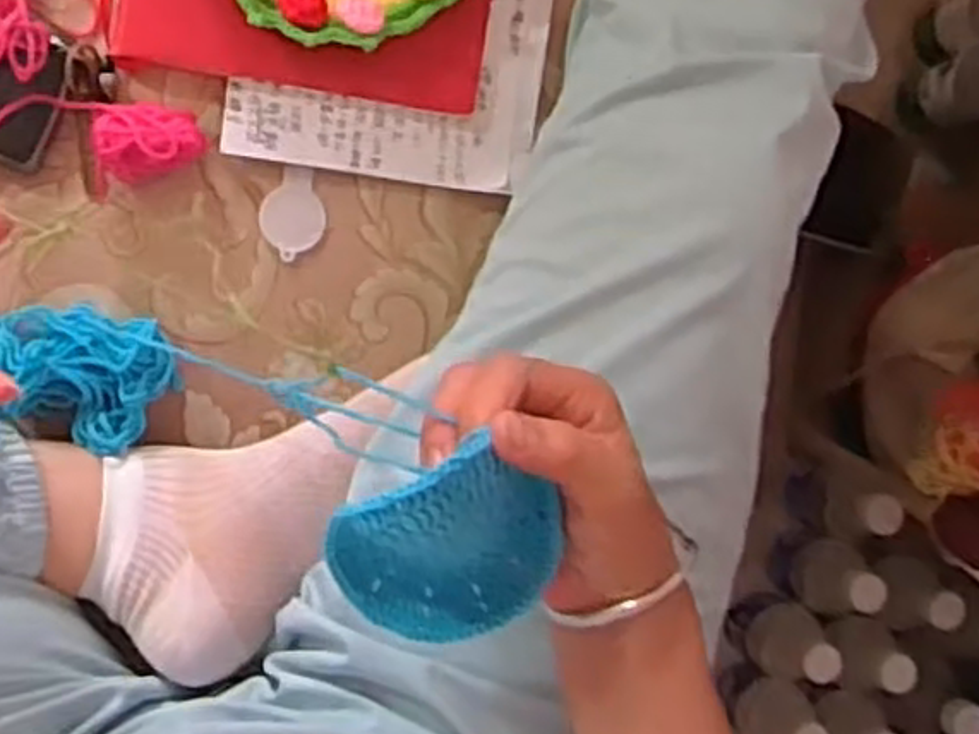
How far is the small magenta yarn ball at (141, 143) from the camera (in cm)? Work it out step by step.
Opposite edges: (89, 143), (208, 143)
Physical size ≈ 5.5 cm
Size in pixels = 208 − 89 = 119 px
Focal length ≈ 1150 px
Depth = focal length × physical size / size in pixels = 1150 × 5.5 / 119 = 53.2 cm
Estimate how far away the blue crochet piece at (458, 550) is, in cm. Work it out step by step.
Opposite edges: (347, 602), (557, 487)
Physical size ≈ 8.5 cm
Size in pixels = √((557 − 347)² + (602 − 487)²) = 239 px
Depth = focal length × physical size / size in pixels = 1150 × 8.5 / 239 = 40.9 cm
